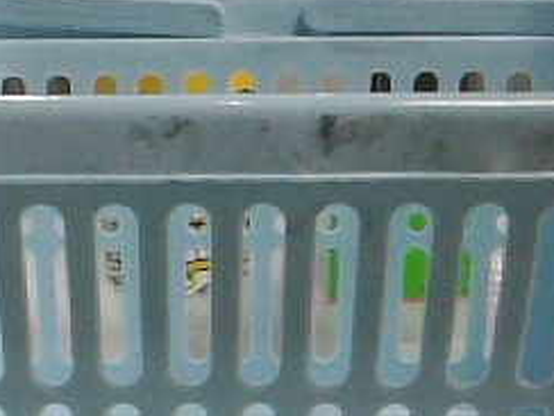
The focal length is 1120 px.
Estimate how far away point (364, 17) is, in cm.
45.9
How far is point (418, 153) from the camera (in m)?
0.26
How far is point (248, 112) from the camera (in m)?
0.26
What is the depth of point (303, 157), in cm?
26.0
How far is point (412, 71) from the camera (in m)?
0.46
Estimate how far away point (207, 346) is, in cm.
30.5
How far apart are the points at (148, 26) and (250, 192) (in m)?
0.21
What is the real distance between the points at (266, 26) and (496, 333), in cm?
22.0
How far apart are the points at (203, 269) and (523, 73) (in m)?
0.23
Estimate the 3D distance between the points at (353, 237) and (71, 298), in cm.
7.6
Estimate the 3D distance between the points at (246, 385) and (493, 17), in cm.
23.6
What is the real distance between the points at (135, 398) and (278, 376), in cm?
4.0
